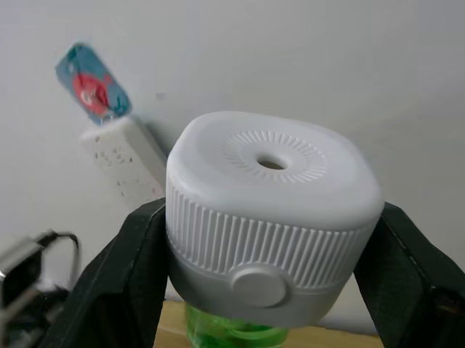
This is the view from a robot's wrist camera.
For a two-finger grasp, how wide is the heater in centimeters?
5.1 cm
